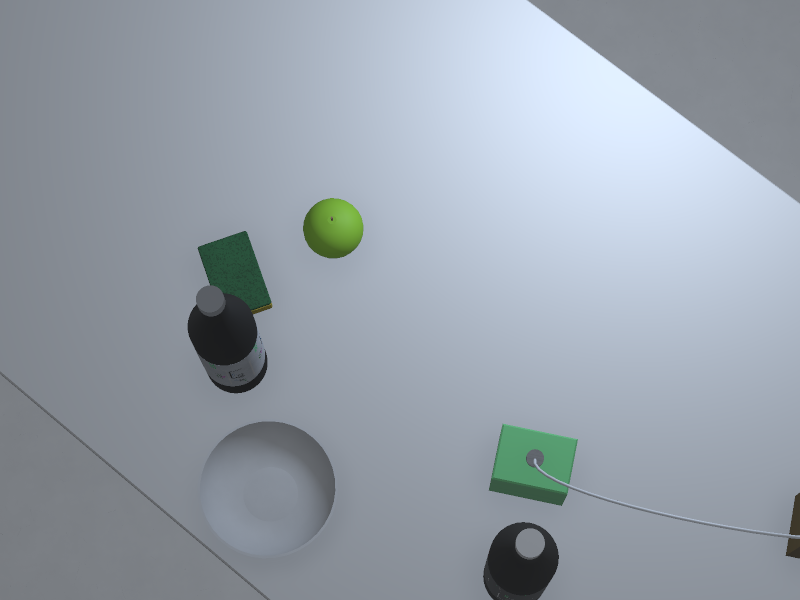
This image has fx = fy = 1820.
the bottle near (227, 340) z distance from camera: 6.6 ft
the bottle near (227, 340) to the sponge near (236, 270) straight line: 0.8 ft
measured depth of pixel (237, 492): 7.2 ft
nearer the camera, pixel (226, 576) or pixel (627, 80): pixel (627, 80)
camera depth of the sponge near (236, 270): 7.3 ft
